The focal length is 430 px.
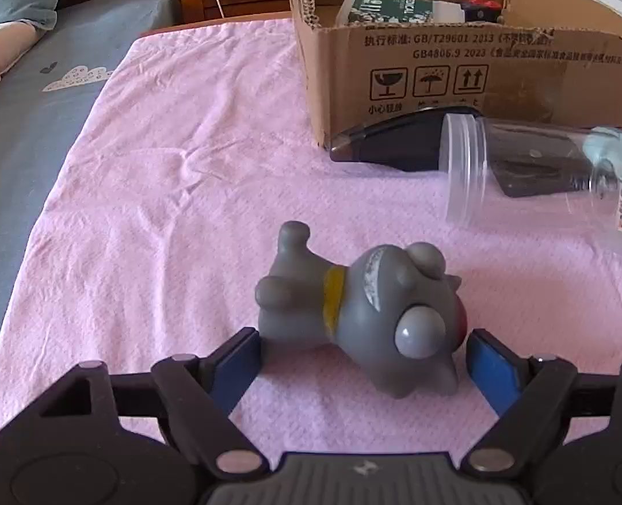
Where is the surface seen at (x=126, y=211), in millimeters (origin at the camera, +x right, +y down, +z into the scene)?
(-101, -21, 218)

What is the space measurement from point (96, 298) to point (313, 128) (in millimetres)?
150

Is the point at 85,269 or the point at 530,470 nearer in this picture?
the point at 530,470

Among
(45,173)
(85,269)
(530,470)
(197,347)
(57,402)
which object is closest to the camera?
(530,470)

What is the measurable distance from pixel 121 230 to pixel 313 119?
0.408ft

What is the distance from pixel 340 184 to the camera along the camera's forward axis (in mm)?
220

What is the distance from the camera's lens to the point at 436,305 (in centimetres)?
12.5

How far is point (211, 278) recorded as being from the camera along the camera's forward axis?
189mm

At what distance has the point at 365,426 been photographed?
0.465 feet

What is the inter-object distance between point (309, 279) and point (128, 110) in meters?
0.24

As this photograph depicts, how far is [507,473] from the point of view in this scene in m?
0.05

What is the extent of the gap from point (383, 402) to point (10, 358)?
171mm

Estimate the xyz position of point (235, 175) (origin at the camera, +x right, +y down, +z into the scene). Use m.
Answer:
(-0.043, -0.042, 0.233)

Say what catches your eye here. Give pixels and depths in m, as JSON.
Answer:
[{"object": "open cardboard box", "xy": [485, 77], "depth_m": 0.211}]

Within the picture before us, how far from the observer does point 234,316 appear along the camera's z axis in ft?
0.58

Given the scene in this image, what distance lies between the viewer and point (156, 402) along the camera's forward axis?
0.297 ft

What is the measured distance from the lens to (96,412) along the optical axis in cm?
7.3

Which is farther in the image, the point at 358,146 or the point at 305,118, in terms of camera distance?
the point at 305,118
